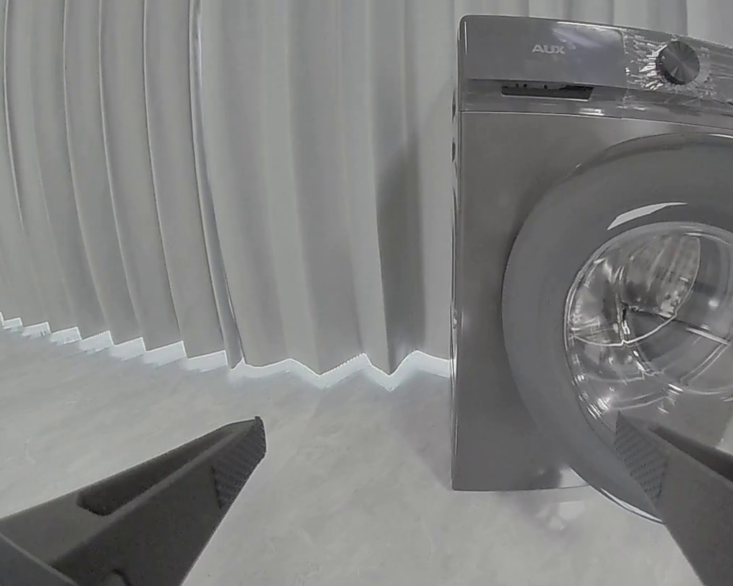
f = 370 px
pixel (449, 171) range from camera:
34.8 inches
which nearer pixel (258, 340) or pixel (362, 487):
pixel (362, 487)
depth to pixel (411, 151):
35.5 inches
